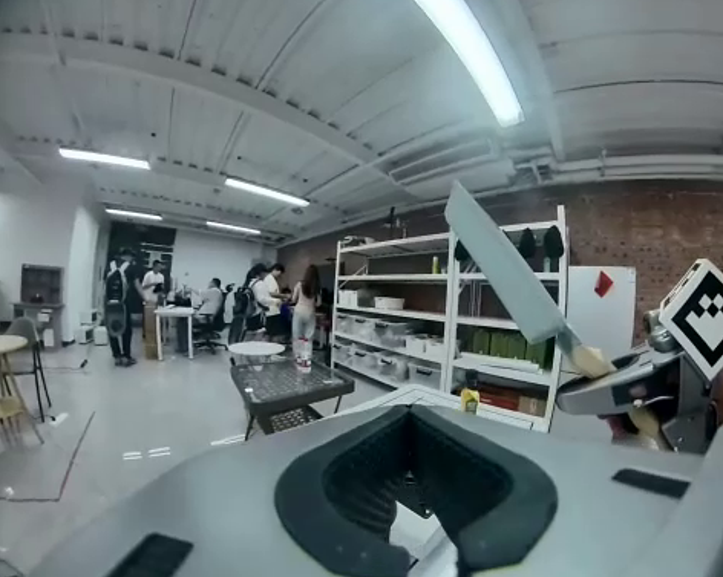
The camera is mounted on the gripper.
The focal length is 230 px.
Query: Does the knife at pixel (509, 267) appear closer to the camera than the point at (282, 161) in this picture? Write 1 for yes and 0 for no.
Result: 1
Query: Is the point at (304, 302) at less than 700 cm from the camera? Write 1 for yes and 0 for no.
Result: 1
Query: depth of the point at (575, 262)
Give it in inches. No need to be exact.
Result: Around 67 in.
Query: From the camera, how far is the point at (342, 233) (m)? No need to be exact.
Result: The point at (342, 233) sits about 4.63 m away.
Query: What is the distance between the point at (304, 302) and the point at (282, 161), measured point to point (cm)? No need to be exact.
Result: Around 205 cm.
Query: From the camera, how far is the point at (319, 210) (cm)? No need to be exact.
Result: The camera is 464 cm from the point at (319, 210).
